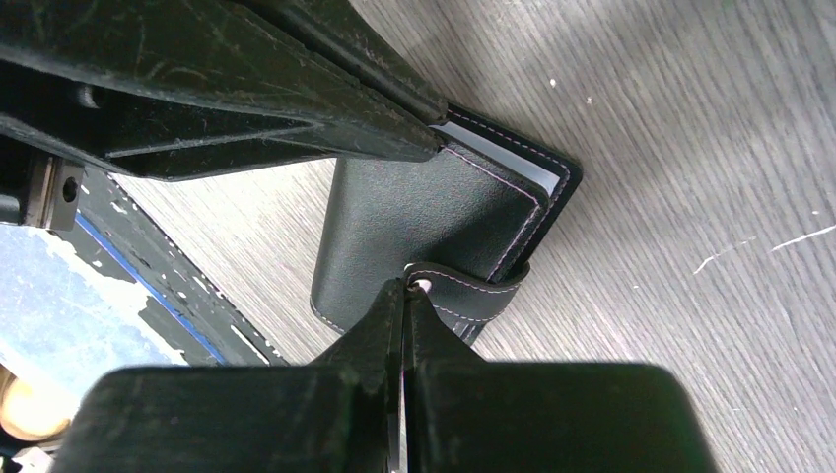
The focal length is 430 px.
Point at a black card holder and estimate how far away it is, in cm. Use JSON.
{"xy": [440, 222], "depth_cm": 13.6}
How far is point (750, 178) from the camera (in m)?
0.12
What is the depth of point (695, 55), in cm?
10.8
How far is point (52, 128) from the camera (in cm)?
7.1
